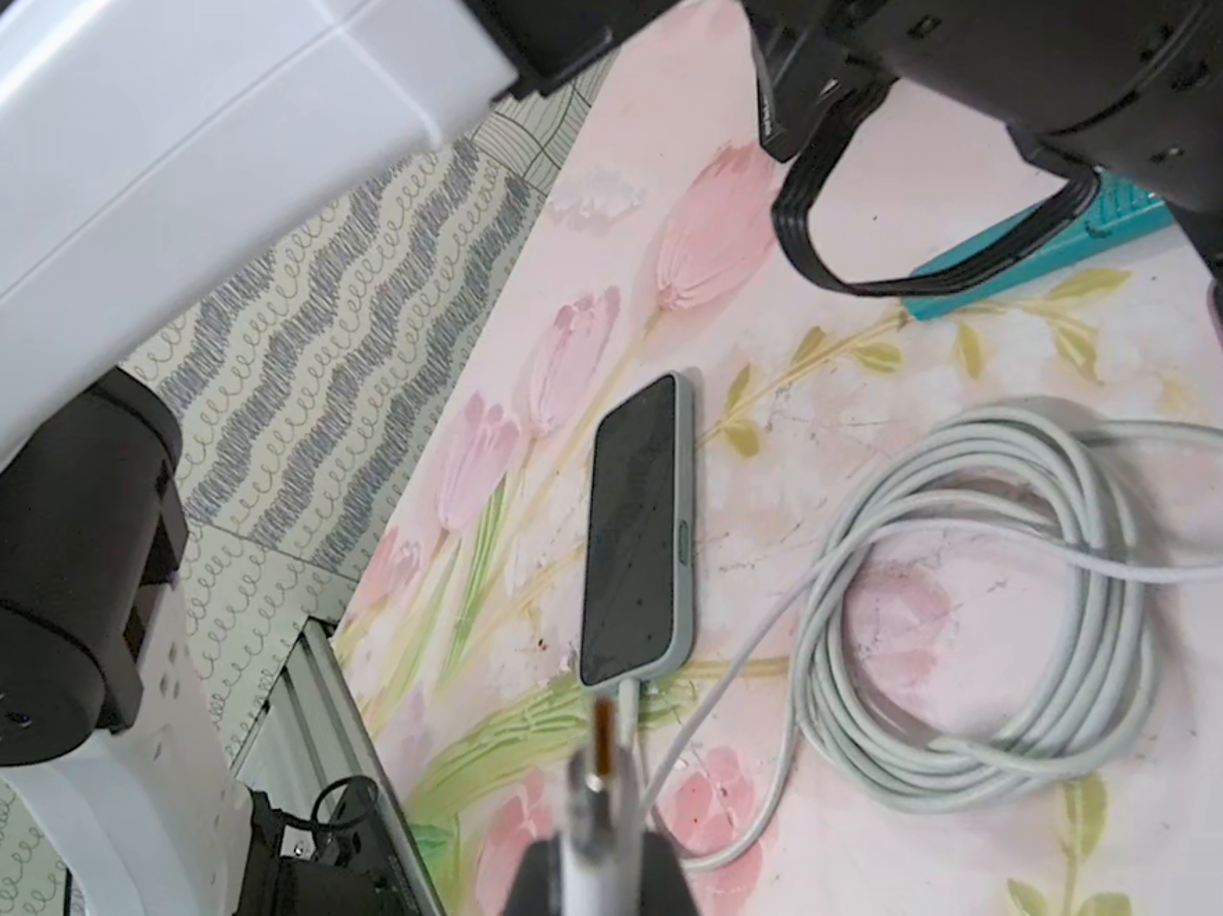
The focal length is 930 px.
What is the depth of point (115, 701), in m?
0.274
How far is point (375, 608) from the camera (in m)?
0.700
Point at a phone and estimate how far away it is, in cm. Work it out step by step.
Position in the image: (642, 455)
Edges: (635, 678), (638, 392)
Apparent span = √((638 - 635)² + (678 - 392)²) = 286 px
Actual span ≈ 14.5 cm
Distance from the camera = focal length × actual span / apparent span = 930 × 14.5 / 286 = 47.2 cm
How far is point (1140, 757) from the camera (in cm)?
26.4
